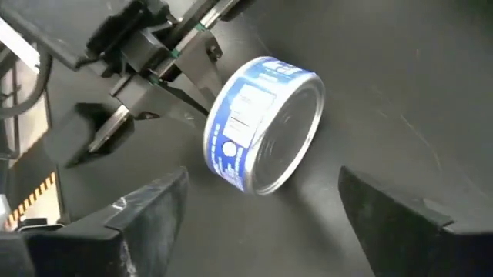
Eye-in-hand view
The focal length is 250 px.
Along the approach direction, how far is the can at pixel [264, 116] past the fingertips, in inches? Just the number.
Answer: 0.9
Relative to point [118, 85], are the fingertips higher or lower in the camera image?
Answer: Lower.
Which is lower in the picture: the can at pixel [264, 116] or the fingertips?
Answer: The fingertips.
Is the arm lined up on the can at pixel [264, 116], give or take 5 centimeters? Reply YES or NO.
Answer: YES.
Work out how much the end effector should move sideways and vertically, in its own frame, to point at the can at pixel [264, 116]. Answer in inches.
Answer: left by 0.1 and up by 0.8
